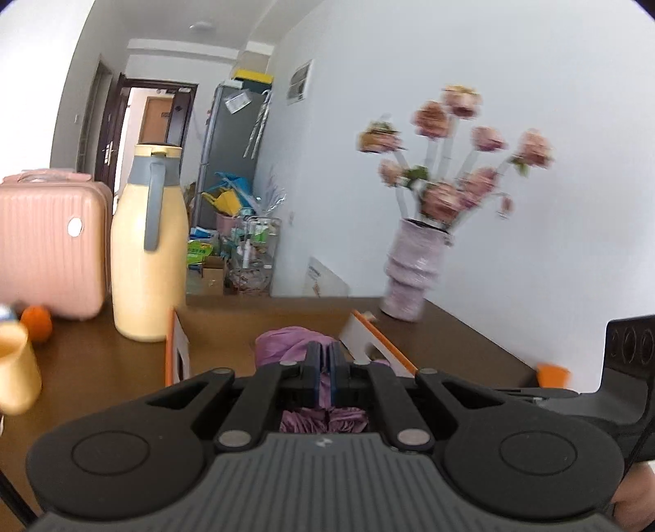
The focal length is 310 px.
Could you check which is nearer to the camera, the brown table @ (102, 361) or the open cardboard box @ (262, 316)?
That's the brown table.
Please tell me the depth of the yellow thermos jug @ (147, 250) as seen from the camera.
It's about 37.6 cm away.
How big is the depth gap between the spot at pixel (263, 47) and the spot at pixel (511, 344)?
Estimated 214.3 cm.
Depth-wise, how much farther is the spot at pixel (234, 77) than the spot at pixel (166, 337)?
by 210.4 cm
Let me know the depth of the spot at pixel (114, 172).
About 336.3 cm from the camera.
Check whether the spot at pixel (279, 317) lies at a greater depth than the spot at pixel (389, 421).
yes
